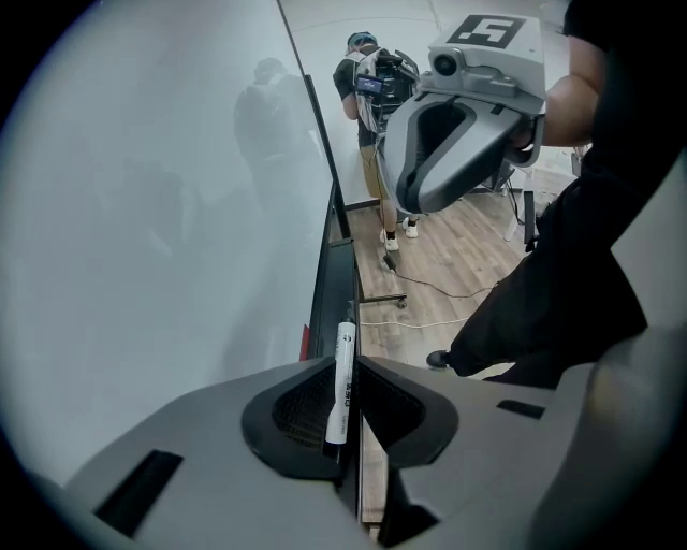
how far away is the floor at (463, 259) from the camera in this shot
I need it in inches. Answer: 43.7
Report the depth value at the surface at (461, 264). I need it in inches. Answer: 42.8
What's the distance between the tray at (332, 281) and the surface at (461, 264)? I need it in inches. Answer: 50.5
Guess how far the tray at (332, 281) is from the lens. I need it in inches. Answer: 8.1
